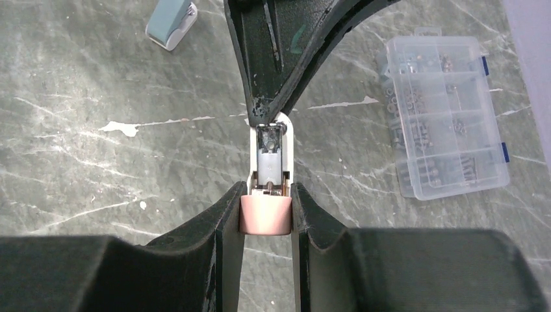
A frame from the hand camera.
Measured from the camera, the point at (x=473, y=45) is three hundred seventy-one millimetres away.
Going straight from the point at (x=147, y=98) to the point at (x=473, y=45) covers four hundred sixteen millimetres.
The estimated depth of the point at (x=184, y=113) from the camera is three hundred twelve millimetres.
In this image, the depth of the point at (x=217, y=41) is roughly three hundred thirty-three millimetres.
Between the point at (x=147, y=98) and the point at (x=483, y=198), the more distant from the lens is the point at (x=483, y=198).
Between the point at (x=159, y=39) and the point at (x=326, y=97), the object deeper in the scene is the point at (x=326, y=97).
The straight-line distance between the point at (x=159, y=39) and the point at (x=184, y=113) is eighty millimetres.
